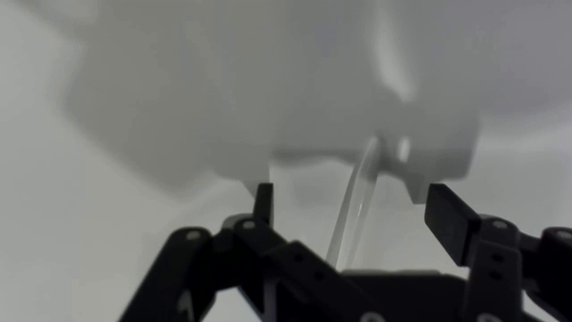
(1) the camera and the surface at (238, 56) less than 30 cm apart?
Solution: yes
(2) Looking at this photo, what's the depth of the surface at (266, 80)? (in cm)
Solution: 15.1 cm
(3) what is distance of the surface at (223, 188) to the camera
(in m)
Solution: 0.176 m
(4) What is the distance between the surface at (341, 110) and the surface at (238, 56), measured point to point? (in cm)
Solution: 5.3 cm
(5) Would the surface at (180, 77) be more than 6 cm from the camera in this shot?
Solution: yes
